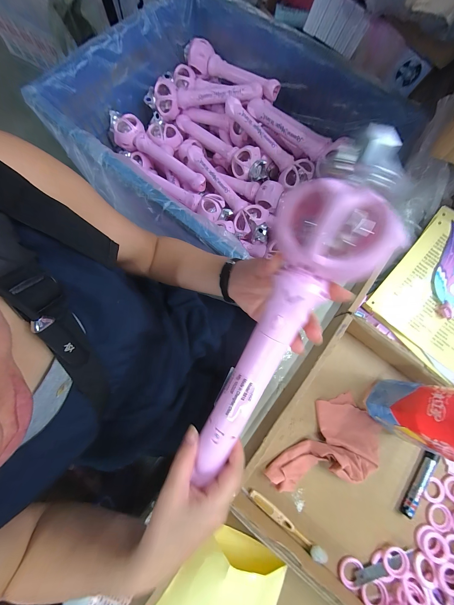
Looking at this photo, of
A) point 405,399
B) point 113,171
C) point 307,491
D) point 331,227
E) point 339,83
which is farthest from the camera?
point 339,83

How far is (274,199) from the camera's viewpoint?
64.3 cm

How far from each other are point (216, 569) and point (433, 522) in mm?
350

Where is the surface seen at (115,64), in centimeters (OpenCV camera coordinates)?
(-31.0, -65.3, 59.6)

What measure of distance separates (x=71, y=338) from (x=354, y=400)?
0.441 meters

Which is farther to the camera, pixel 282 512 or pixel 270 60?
pixel 270 60

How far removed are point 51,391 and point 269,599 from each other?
40.0 cm

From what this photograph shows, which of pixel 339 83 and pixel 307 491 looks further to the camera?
pixel 339 83

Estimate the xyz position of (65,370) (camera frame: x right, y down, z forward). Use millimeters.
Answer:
(-165, 70, 217)

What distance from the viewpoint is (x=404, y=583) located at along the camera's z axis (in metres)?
0.327

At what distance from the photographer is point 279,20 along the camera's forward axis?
609 millimetres

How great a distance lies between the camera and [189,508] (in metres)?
0.205

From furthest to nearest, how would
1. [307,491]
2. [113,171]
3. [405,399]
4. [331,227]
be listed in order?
[113,171] → [307,491] → [405,399] → [331,227]

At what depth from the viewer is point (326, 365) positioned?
1.333 ft

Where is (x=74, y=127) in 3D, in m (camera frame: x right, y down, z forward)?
(-0.345, -0.394, 0.486)

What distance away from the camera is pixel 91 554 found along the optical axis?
216mm

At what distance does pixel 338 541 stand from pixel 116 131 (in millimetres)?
1072

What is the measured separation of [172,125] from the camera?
2.323 feet

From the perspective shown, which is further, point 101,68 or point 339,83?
point 339,83

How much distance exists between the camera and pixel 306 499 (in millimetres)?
353

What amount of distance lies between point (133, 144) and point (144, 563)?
2.966 ft

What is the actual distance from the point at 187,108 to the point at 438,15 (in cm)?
60.1

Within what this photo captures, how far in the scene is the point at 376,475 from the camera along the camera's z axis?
37.1 cm
